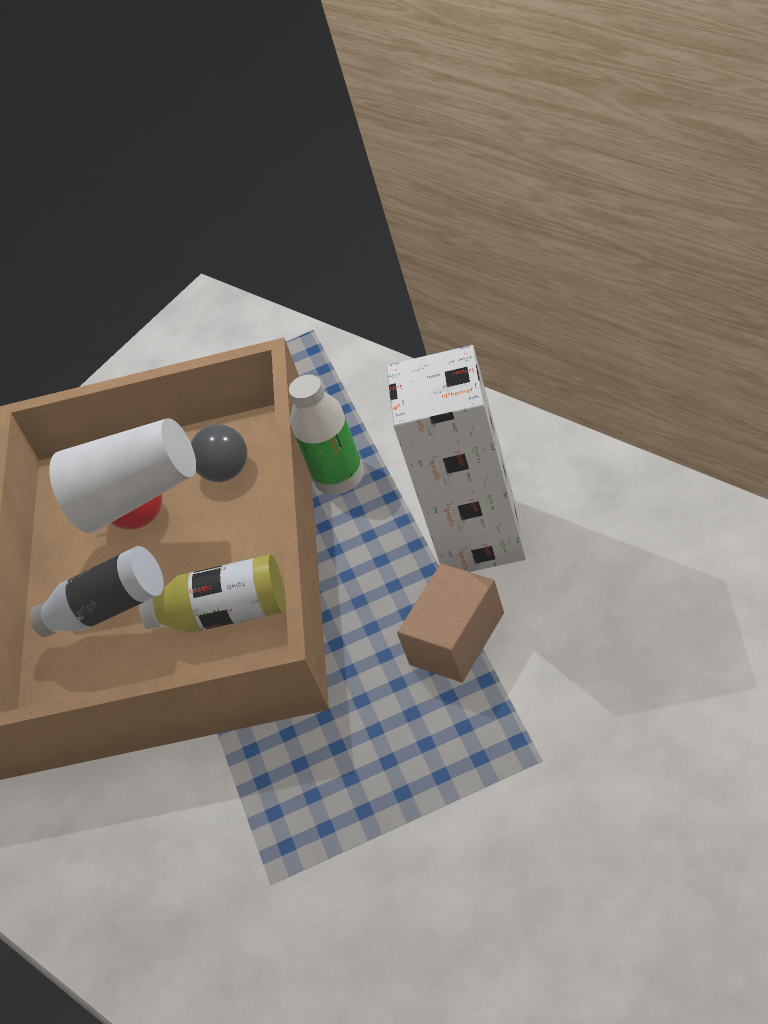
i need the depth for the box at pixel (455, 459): 1.30 meters
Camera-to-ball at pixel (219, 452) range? 1.51 meters
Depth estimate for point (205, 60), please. 3.70 meters
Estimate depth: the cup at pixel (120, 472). 1.41 meters
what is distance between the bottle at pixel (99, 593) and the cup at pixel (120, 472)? 0.11 meters
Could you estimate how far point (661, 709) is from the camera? 1.27 meters
